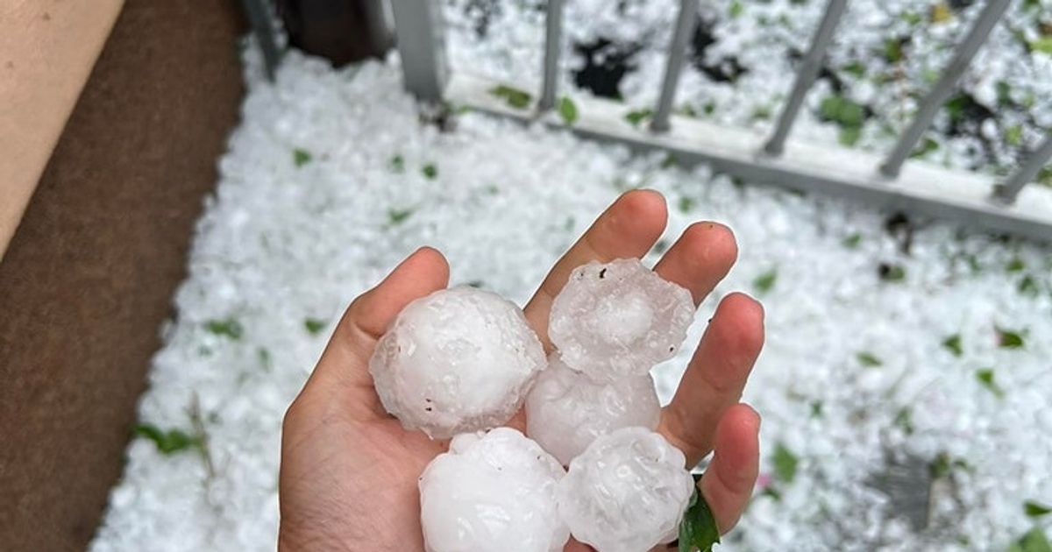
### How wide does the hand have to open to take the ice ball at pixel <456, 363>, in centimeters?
Maybe 4.6 cm.

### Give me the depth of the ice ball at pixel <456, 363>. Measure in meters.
The camera is 0.477 m from the ice ball at pixel <456, 363>.

